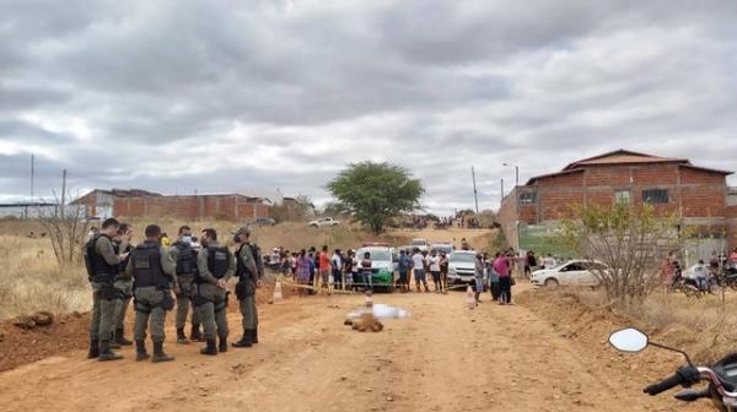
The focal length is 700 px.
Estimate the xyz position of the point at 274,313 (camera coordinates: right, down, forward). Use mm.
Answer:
(-2291, 2621, 17031)

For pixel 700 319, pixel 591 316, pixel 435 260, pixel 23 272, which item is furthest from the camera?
pixel 435 260

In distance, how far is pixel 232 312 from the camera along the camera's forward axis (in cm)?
1719

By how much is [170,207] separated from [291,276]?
1700 inches

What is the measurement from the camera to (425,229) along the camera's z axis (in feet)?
255

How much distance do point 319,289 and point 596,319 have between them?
11.9m

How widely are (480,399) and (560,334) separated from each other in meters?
6.25

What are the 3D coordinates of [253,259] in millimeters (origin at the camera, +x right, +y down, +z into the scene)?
(-1854, 862, 11273)

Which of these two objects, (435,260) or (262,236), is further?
(262,236)

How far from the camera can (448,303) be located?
20.8 meters

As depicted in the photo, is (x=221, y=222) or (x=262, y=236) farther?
(x=221, y=222)

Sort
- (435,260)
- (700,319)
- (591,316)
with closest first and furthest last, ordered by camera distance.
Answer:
(700,319) < (591,316) < (435,260)

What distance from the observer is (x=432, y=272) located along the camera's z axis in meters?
26.7

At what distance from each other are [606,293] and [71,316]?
1152 centimetres

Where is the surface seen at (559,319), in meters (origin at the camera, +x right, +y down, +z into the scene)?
(4.25, 2.53, 15.53)

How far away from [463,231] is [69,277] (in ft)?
196

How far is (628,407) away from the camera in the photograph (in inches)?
284

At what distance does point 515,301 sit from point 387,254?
7.06 meters

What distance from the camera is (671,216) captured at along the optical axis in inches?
635

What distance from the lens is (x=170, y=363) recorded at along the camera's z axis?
9.27 m

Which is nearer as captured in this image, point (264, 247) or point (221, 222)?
point (264, 247)

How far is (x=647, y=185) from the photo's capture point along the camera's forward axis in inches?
1756

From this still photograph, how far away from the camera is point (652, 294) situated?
15398 mm
